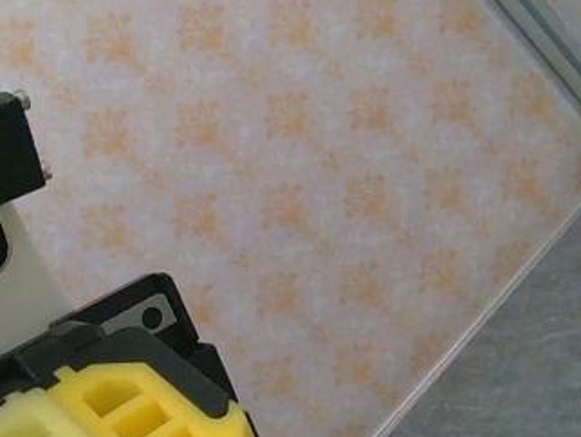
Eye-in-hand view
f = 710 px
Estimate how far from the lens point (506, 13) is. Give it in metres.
about 0.806 m
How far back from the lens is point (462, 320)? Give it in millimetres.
about 834 mm
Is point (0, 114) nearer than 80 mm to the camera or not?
nope
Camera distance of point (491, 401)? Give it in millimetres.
about 627 mm
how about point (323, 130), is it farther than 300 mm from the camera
yep
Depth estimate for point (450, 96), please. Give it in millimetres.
about 808 mm
